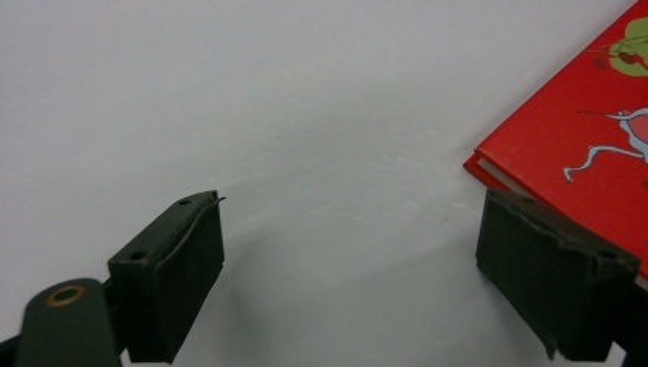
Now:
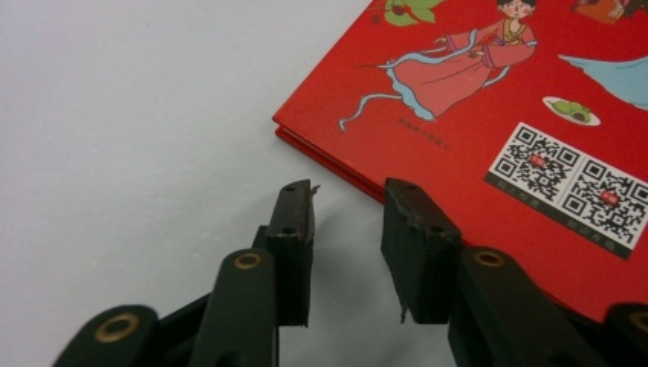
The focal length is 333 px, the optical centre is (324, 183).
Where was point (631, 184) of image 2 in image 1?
out of view
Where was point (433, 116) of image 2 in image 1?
out of view
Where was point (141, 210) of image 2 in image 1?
[373, 164]
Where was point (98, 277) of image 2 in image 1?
[326, 224]
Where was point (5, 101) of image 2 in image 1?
[216, 30]
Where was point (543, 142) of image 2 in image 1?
out of view
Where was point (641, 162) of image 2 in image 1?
out of view
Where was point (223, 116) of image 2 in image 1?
[463, 88]
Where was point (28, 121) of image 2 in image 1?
[240, 52]
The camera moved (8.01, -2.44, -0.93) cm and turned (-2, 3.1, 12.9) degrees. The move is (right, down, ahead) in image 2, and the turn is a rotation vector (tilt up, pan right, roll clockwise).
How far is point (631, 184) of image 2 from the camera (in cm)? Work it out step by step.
Same point in image 1: out of view, so can't triangulate
Depth by eye ~ 8.8 cm
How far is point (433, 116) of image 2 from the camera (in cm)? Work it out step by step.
Same point in image 1: out of view, so can't triangulate
Depth by eye ~ 10.2 cm
